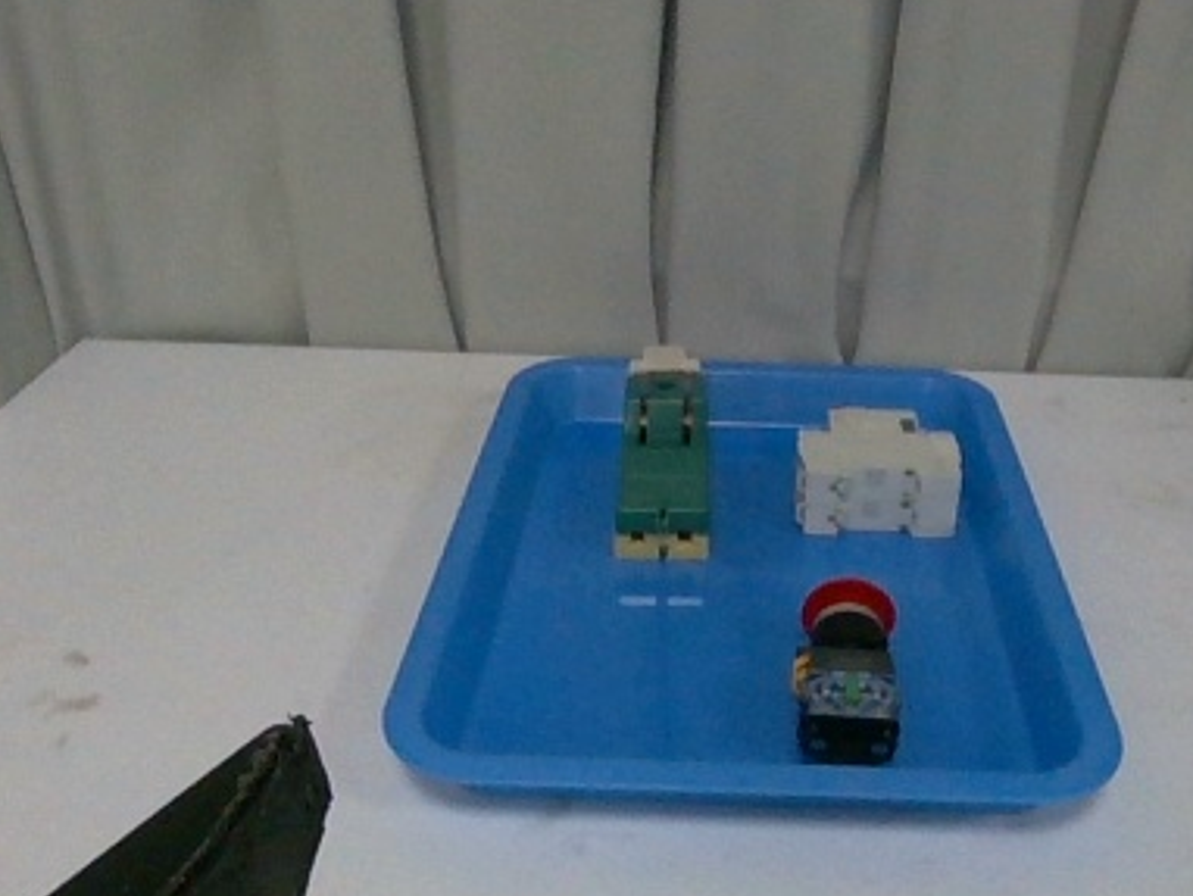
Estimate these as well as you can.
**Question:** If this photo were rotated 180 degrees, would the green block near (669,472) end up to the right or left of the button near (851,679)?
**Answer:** right

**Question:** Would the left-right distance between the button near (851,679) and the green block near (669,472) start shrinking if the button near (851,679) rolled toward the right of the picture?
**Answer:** no

